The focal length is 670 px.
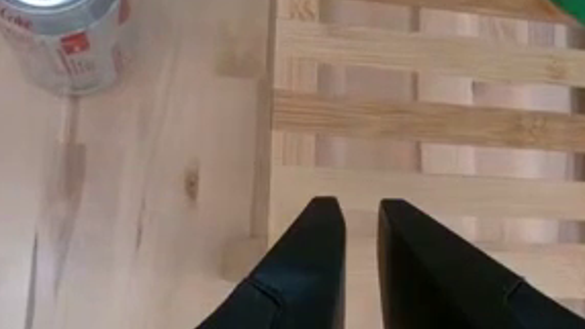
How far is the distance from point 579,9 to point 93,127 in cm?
26.7

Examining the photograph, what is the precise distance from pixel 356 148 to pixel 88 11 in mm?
131

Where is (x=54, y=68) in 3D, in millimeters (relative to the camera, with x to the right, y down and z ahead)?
(-115, -47, 324)

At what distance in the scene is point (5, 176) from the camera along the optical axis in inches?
14.69

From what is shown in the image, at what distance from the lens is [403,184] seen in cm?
24.0

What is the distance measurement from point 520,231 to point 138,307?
219 millimetres

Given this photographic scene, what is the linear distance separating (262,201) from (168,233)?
165mm

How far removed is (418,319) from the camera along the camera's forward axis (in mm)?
82

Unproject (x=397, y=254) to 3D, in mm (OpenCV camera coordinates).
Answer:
(14, 12, 90)

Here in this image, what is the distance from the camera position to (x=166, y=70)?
0.398 m

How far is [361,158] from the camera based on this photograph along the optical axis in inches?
9.53

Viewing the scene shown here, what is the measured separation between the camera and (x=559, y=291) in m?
0.246

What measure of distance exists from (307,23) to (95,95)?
18.8cm

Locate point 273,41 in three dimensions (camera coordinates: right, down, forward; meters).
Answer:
(-0.007, -0.045, 0.241)

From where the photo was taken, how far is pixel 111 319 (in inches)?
14.72

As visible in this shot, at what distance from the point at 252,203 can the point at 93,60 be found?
12.7 centimetres

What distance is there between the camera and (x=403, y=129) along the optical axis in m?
0.243

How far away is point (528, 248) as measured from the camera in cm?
24.7
